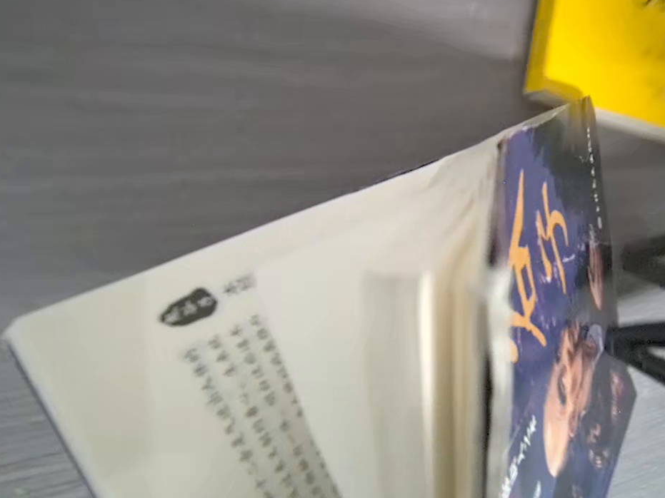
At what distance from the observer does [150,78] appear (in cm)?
19.4

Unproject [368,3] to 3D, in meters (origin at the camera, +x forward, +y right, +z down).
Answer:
(0.201, 0.017, -0.094)

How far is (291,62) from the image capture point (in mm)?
200

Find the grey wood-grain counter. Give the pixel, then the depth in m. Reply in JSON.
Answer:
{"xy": [31, 81], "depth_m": 0.190}

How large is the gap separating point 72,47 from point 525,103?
0.179 meters

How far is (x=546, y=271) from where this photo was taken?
15.0cm

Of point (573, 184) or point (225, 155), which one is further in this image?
point (225, 155)

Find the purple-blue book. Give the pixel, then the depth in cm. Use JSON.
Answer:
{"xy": [556, 334], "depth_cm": 15.0}

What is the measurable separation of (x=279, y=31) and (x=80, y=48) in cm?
6.7

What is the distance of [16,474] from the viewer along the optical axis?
200mm

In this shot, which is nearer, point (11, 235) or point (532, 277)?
point (532, 277)

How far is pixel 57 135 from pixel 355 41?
0.367 ft

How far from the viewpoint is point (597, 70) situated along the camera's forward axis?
7.96 inches

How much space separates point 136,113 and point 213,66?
31mm

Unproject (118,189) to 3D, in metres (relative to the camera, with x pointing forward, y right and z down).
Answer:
(0.196, -0.074, -0.020)

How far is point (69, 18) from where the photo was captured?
190 mm

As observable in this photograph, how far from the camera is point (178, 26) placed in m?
0.194

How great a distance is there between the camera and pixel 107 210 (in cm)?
19.6

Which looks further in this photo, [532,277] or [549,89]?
[549,89]
